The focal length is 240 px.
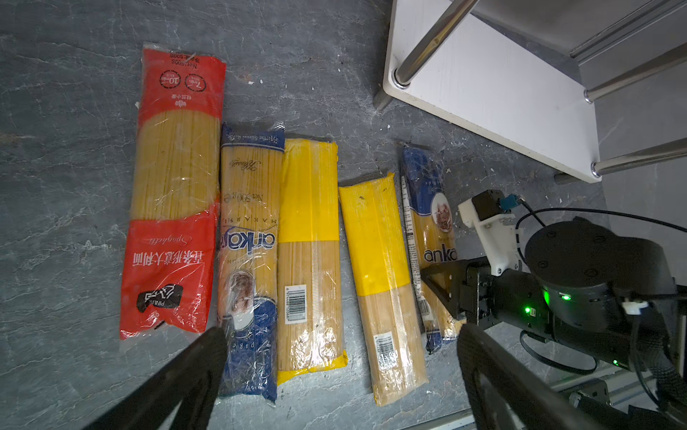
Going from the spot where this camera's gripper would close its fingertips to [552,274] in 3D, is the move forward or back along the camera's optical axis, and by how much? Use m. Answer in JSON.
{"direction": "forward", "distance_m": 0.088}

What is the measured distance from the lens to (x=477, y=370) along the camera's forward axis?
83mm

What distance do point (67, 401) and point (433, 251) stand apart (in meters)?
0.412

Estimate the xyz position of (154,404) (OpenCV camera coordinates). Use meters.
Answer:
(-0.049, 0.048, 0.062)

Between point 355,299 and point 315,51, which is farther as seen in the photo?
point 315,51

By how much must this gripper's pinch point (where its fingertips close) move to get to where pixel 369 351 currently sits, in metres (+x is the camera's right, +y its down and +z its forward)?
(0.034, 0.126, 0.215)

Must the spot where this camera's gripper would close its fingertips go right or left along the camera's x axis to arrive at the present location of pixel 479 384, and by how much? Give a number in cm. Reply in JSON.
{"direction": "right", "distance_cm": 4.8}

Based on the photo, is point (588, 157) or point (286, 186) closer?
point (286, 186)

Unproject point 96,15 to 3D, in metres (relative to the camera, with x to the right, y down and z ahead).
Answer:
(-0.285, -0.203, 0.277)

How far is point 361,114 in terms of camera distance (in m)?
0.383

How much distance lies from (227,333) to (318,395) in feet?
0.454

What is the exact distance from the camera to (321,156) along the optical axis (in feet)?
1.045

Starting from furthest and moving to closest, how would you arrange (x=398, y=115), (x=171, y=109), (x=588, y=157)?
(x=588, y=157), (x=398, y=115), (x=171, y=109)

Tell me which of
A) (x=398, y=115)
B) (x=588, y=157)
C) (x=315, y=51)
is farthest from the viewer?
(x=588, y=157)

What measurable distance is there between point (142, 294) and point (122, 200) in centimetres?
10.2

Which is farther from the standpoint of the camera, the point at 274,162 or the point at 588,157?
the point at 588,157

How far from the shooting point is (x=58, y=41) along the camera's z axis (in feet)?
0.853

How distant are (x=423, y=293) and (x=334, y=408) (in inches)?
7.01

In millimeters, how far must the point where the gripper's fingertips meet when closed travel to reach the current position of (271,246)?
197

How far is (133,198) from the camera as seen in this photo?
0.794 feet

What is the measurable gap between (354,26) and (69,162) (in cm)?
41.6

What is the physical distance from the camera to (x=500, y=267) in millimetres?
271

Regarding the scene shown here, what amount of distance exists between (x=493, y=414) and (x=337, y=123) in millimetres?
343

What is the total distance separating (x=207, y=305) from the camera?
0.249 meters

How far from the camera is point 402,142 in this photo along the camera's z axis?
0.402m

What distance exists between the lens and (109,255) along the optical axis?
24.6 cm

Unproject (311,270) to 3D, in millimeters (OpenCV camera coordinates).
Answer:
(-38, 74, 287)
